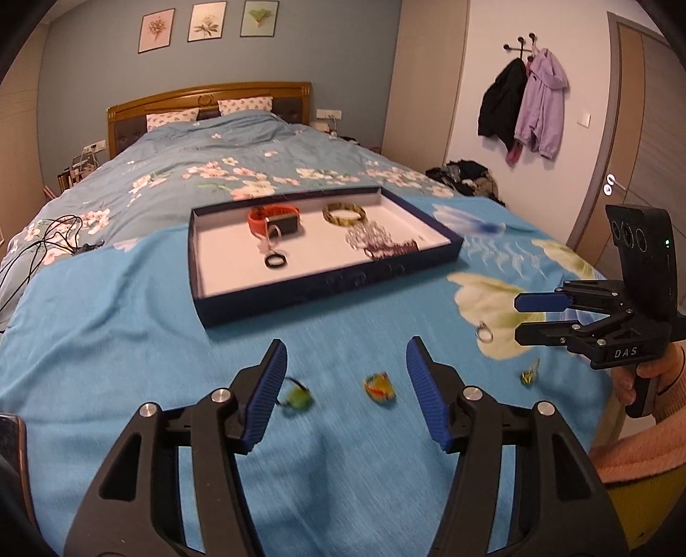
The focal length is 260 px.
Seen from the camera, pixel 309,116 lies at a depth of 209.0 centimetres.
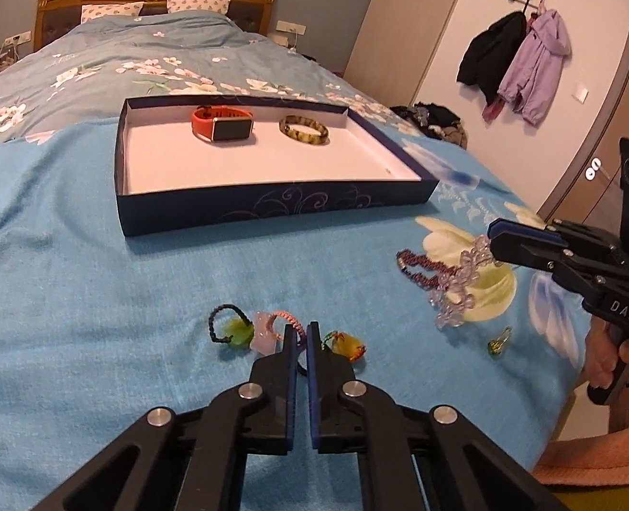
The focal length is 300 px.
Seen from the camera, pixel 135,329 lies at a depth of 12.3 centimetres.
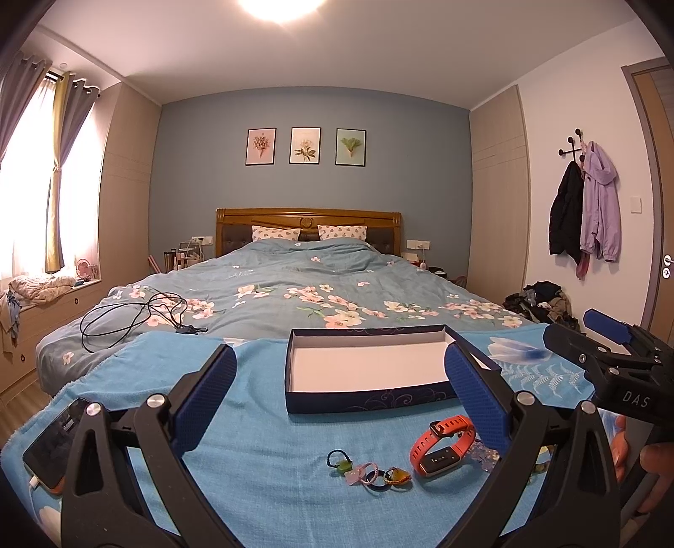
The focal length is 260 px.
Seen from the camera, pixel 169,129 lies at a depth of 214.0 centimetres.
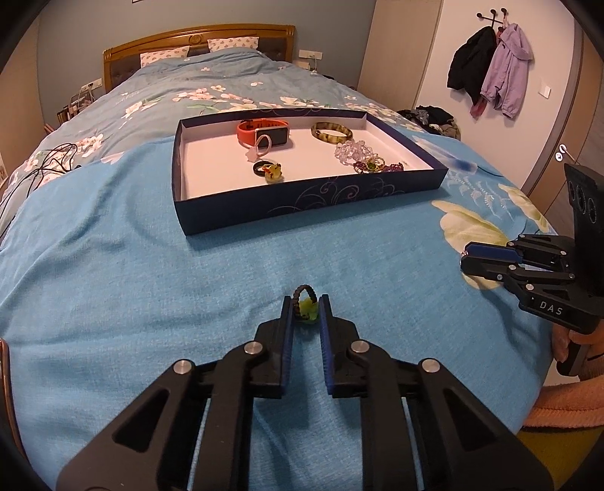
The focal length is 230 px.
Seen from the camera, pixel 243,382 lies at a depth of 6.0 centimetres.
